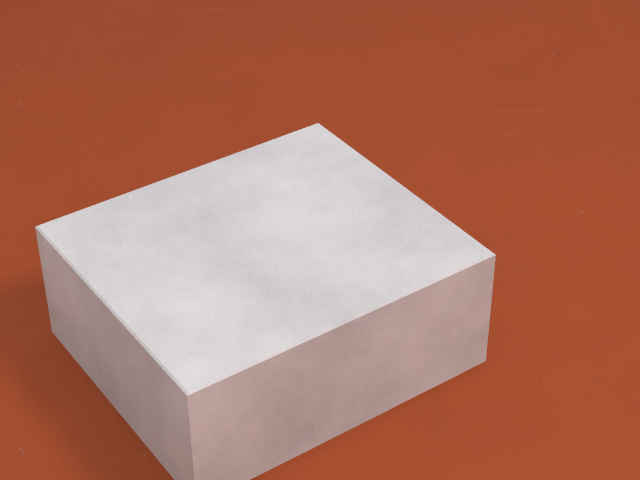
Q1. Distance from the box @ (264, 302) to pixel (419, 241) (mm)? No need to be exact.
A1. 68

Q2. Could you work out the distance between pixel (498, 259) and pixel (104, 285) (mm)? No need to be exact.
A2. 188

Q3. In this image, is pixel (419, 241) over 1000 mm away from the camera?
A3. no

Q4. What is the distance between pixel (445, 152) and pixel (259, 187), measured point to point (mm)? No need to be exact.
A4. 151

Q5. Check whether the distance from the camera to pixel (498, 259) exceeds 400 mm.
A5. yes

Q6. Report the depth value at the box @ (264, 302). (Unit: mm) No need to be exact.
A6. 471

Q7. I'm trying to tell which is farther from the camera, pixel (104, 285) or pixel (376, 33).
A7. pixel (376, 33)

